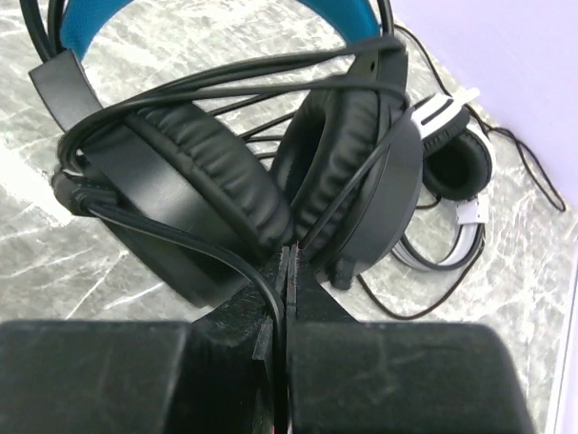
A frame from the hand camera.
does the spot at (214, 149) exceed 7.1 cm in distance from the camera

yep

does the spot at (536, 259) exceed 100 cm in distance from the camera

nope

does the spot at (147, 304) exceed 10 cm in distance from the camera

yep

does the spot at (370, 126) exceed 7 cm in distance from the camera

yep

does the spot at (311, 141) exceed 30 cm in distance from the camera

nope

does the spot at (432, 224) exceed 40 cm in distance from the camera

yep

